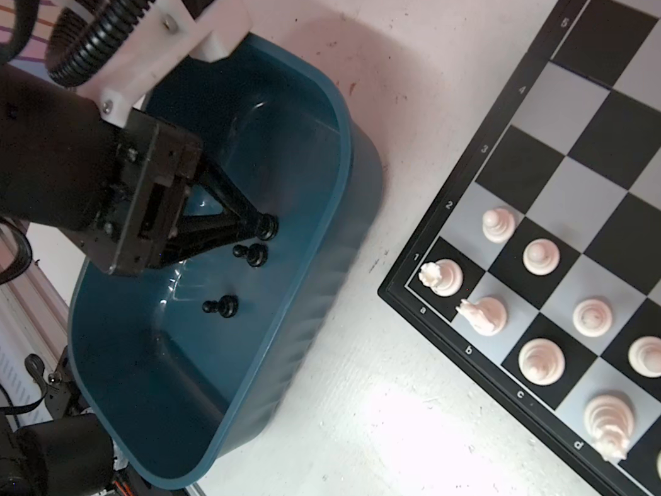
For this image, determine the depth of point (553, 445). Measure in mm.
approximately 183 millimeters
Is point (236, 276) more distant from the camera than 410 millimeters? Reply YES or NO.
NO
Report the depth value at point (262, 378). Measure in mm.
approximately 243 millimeters
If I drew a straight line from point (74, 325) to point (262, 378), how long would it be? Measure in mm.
approximately 162 millimeters
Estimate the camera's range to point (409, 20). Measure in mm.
approximately 269 millimeters
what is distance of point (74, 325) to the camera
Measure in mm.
approximately 321 millimeters
